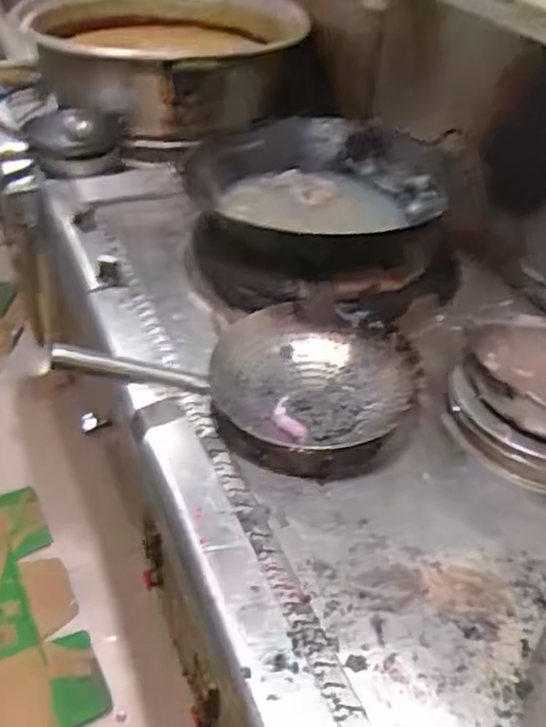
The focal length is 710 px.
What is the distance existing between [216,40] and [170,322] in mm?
823

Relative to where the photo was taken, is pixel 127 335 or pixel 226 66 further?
pixel 226 66

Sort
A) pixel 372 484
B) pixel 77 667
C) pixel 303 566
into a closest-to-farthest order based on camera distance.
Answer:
pixel 303 566, pixel 372 484, pixel 77 667

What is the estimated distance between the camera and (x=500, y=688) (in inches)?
29.82

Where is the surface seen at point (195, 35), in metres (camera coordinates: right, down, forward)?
(-0.182, -0.765, 1.650)

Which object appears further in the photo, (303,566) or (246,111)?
(246,111)

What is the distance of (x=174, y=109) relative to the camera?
144.6 cm

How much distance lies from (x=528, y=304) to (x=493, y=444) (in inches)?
15.66

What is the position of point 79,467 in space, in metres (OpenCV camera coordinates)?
(-0.489, 0.262, 1.758)

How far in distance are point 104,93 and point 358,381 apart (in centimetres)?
87.7

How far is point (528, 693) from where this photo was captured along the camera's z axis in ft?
2.45

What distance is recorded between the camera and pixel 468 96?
119.7cm

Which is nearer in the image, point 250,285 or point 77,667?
point 250,285

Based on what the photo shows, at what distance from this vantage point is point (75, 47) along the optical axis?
56.70 inches

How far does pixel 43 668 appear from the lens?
1.51 metres

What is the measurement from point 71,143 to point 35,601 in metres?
1.03

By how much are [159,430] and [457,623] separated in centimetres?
43.8

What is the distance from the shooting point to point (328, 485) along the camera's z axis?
3.142 feet

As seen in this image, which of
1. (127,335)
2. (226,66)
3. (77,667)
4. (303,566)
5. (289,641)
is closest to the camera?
(289,641)

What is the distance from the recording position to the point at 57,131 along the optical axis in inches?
58.95

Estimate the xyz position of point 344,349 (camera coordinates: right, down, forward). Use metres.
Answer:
(0.108, -0.021, 1.080)

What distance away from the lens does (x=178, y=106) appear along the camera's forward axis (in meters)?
1.43

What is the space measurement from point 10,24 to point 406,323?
135.4 cm
